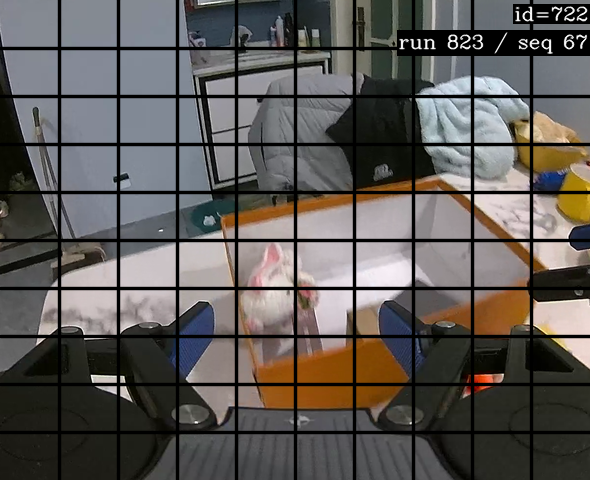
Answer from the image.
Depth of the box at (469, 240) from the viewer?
1.4 feet
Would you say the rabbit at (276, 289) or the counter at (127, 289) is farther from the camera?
The counter
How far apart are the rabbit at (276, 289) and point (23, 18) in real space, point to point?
5.7 feet
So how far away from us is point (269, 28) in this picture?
6.9 feet
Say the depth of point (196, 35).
6.3 feet
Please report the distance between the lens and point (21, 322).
4.4 feet
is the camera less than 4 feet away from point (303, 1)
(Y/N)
N
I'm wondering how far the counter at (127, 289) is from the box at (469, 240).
1.5 feet
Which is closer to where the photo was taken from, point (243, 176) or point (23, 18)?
Point (23, 18)
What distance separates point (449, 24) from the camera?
3.4 feet
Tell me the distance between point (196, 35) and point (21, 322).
6.1 feet
